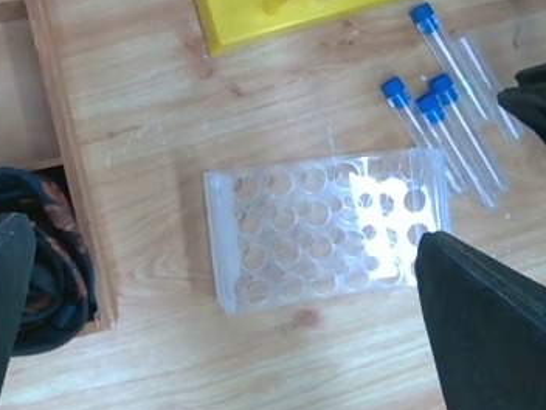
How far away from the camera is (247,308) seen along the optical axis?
0.39 meters

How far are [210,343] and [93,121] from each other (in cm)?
14.6

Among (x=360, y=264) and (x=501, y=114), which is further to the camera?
(x=501, y=114)

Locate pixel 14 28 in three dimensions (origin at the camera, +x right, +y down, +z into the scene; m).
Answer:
(-0.143, -0.097, 0.354)

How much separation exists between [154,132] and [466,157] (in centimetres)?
19.2

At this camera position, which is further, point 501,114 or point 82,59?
point 501,114

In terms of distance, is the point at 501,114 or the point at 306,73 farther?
the point at 501,114

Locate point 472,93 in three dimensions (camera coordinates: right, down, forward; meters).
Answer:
(0.122, -0.069, 0.419)

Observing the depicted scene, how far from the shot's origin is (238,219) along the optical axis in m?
0.36

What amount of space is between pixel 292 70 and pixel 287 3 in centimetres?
3.9

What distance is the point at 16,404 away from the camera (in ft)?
1.24

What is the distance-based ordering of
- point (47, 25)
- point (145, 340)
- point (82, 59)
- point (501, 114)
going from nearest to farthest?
point (47, 25)
point (82, 59)
point (145, 340)
point (501, 114)

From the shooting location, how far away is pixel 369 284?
0.39 meters

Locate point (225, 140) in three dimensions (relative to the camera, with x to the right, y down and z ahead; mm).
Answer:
(-28, -38, 390)

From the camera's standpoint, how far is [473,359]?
0.12 metres

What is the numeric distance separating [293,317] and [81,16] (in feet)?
0.71

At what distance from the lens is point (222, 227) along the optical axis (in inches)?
14.30

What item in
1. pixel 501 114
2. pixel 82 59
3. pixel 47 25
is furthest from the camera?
pixel 501 114

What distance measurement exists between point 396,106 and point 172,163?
138 millimetres

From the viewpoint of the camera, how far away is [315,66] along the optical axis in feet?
1.30

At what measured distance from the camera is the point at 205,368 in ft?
1.31

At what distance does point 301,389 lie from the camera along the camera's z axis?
1.362 ft

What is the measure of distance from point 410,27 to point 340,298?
0.17 m
